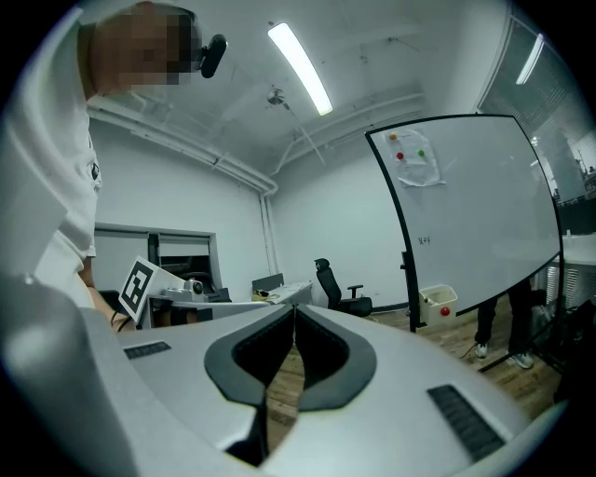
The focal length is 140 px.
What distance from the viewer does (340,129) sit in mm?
2318

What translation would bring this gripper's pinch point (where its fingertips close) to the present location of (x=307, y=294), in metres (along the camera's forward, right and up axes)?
(2.528, 0.191, -1.074)

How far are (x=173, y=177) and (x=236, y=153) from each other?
4.393 feet

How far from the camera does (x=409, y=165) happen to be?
1.553 feet

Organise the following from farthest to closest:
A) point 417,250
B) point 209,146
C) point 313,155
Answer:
point 313,155, point 209,146, point 417,250

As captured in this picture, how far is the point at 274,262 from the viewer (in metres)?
2.848

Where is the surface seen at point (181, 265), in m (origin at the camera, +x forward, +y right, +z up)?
(1.544, -1.566, -0.371)

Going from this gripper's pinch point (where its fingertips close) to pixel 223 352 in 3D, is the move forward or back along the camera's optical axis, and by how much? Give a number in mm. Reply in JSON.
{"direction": "back", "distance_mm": 63}

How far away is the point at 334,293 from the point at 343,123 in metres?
3.051

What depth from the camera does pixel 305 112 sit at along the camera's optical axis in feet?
6.507

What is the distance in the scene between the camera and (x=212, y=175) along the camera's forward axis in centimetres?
203.5

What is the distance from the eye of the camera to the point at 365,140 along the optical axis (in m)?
2.323

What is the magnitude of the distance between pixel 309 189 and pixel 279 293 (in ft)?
6.681

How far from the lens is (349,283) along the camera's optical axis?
2.370 meters

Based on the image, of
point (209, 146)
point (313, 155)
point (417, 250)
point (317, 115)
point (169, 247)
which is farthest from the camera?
point (313, 155)

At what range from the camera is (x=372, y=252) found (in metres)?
2.229

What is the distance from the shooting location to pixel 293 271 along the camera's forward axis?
111.17 inches

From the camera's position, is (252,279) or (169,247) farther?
(252,279)

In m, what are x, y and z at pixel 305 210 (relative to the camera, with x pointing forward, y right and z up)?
(2.792, 0.151, 0.548)

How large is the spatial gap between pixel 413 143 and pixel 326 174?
92.24 inches

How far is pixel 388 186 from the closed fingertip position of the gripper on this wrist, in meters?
0.627

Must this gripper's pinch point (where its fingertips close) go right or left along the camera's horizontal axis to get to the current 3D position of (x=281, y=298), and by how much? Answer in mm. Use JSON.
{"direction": "left", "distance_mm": 217}

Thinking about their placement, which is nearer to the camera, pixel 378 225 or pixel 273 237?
pixel 378 225

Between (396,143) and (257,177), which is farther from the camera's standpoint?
(257,177)

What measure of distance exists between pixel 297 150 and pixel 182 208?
245.5 cm

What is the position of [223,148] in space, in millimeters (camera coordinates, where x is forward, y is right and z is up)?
(2159, -1386, 1634)

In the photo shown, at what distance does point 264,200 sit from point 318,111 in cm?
207.0
